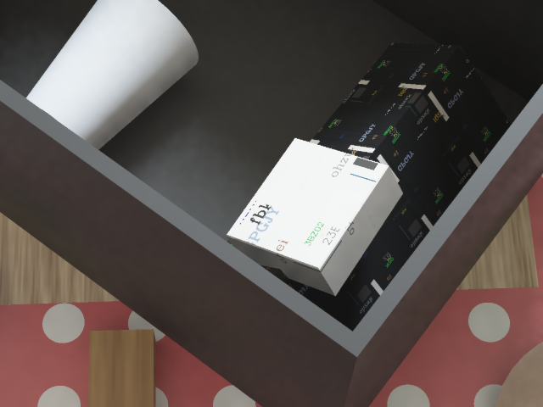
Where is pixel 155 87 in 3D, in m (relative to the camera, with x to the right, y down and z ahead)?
(-0.078, -0.078, 0.922)

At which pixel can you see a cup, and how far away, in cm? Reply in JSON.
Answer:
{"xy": [114, 68], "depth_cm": 90.0}

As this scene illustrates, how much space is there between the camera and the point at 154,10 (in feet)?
2.984

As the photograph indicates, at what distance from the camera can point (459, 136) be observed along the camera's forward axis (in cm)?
89.0

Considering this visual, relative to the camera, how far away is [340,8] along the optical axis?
100.4 cm

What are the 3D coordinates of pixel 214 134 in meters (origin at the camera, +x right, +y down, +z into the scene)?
(-0.040, -0.048, 0.962)

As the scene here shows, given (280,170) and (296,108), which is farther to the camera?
(296,108)

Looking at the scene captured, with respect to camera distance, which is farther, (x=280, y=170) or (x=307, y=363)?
(x=280, y=170)

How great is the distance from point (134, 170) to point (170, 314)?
0.136 m

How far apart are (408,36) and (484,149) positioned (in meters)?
0.131

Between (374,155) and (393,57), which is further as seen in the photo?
(393,57)

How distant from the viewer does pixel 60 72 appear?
2.956 feet

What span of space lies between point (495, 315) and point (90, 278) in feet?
0.888

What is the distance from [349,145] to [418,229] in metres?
0.070

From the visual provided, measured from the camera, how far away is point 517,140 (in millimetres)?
722

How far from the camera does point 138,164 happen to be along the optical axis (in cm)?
95.1

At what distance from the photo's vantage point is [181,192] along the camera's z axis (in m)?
0.944

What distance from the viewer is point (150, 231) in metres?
0.735
